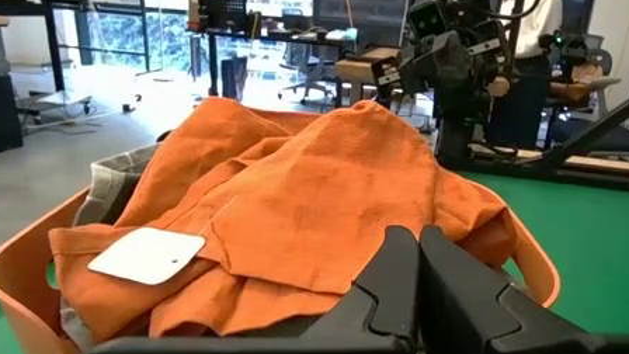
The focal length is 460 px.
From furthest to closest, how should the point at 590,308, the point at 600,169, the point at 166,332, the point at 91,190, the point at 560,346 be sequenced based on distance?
the point at 600,169 → the point at 590,308 → the point at 91,190 → the point at 166,332 → the point at 560,346

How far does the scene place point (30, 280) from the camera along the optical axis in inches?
10.60

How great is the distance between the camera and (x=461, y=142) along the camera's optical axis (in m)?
0.74

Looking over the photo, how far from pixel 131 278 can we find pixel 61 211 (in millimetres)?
92

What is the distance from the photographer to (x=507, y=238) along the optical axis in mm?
249

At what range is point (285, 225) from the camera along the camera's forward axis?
23.0 cm

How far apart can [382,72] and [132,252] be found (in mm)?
463

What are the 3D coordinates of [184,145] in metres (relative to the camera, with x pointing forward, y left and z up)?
(0.306, 0.083, 0.021)

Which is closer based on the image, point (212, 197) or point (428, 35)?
point (212, 197)

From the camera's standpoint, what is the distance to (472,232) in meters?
0.25

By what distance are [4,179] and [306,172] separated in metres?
3.48

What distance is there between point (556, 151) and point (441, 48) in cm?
34.3

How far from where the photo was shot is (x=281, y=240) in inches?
8.91

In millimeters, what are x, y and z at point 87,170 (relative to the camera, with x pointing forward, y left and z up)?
(3296, 1528, 44)

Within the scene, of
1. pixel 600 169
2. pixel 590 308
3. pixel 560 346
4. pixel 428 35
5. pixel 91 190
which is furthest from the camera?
pixel 600 169

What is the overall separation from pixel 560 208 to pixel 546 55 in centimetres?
207.7

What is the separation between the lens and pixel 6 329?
364mm

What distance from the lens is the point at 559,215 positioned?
0.63 m

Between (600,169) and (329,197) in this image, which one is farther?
(600,169)

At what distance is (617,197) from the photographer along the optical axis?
27.29 inches

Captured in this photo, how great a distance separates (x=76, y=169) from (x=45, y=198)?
1.611 ft

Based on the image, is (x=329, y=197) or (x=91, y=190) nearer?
(x=329, y=197)

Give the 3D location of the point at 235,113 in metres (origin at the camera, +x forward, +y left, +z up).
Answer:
(0.326, 0.054, 0.045)
